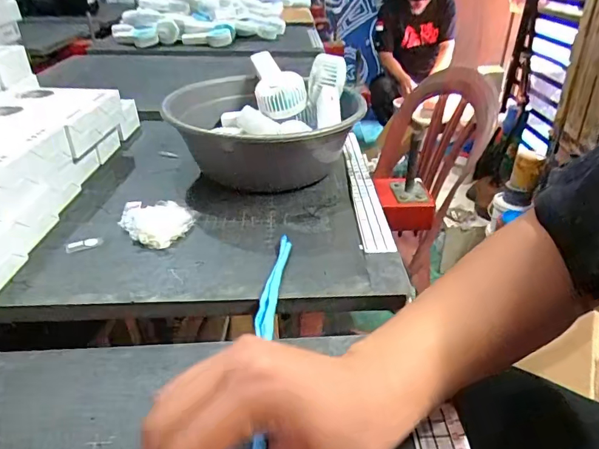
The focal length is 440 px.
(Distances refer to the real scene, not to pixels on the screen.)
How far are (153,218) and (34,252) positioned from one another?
0.110 metres

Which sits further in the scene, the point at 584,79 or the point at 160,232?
the point at 584,79

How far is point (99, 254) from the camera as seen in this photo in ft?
1.415

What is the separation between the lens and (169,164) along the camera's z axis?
23.92 inches

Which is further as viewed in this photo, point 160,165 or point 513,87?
point 513,87

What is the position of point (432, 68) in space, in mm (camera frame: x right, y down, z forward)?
(708, -827, 2332)

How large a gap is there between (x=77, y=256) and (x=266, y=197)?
0.658ft

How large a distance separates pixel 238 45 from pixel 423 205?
90.7cm

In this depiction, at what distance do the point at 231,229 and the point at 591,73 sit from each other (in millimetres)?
1141

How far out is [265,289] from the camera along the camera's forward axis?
37.5 centimetres

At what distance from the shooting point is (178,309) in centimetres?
37.8

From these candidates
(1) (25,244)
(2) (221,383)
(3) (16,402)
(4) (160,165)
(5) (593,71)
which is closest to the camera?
(2) (221,383)

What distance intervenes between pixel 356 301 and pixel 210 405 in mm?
209

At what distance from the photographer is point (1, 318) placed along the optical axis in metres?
0.377

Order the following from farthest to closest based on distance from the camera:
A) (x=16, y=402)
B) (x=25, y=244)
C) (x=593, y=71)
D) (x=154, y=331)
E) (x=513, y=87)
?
(x=513, y=87), (x=593, y=71), (x=25, y=244), (x=154, y=331), (x=16, y=402)

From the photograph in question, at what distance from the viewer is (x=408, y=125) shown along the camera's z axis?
4.558 ft

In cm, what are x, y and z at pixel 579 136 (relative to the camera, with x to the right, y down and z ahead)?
(78.8, -24.8, 121.2)

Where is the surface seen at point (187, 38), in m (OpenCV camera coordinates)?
(-0.315, -0.527, 1.277)

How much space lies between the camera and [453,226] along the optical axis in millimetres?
1578

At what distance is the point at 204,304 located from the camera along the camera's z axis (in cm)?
37.8

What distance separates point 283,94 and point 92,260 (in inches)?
11.37

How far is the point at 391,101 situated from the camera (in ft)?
7.191

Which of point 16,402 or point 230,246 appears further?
point 230,246
